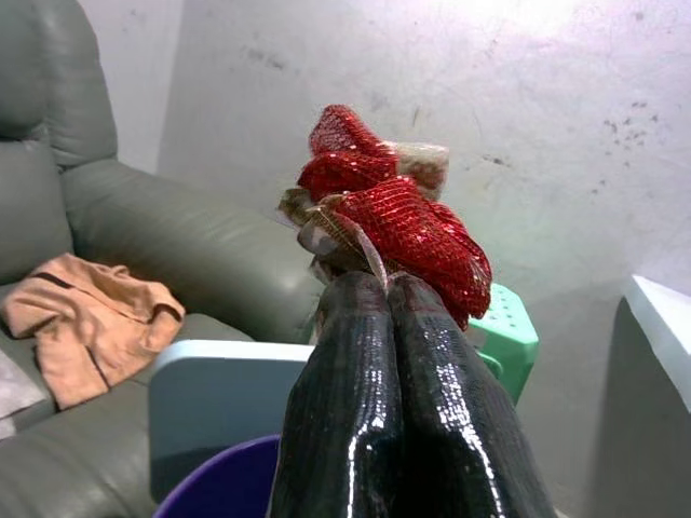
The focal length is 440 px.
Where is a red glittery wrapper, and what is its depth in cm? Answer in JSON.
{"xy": [416, 232], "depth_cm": 10.9}
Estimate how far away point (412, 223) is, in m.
0.111
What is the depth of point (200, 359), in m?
0.395
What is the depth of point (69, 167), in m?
0.870
